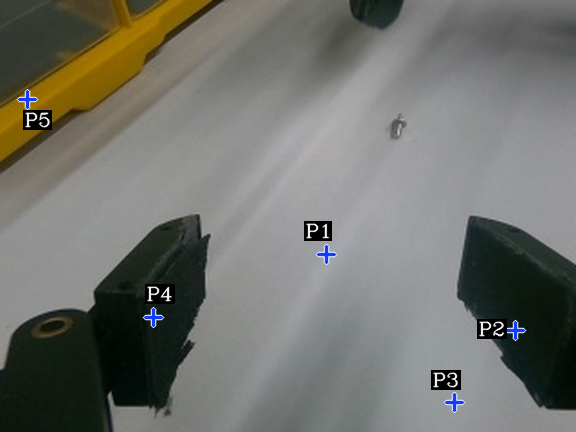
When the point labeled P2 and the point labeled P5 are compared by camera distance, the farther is the point labeled P5.
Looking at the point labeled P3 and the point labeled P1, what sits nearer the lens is the point labeled P3.
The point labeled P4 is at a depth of 0.07 m.
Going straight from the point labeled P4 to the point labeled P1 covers 0.14 m.
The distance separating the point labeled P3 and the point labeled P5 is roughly 0.27 m.
